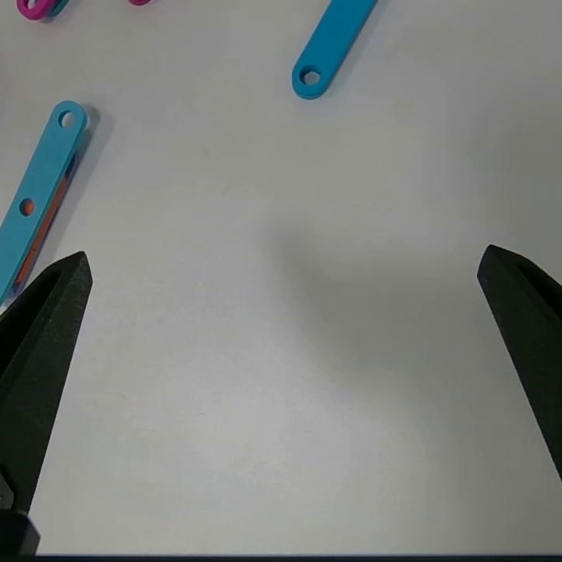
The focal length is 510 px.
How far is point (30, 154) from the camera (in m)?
0.279
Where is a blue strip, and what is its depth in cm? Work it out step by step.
Pixel: (337, 28)
Endpoints: (312, 34), (346, 53)
Apparent size = sqrt((346 - 312)^2 + (53 - 34)^2) = 39 px
True size: about 1.8 cm
Depth = focal length * true size / apparent size = 510 * 1.8 / 39 = 23.5 cm
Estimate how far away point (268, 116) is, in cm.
24.8
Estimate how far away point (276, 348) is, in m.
0.237
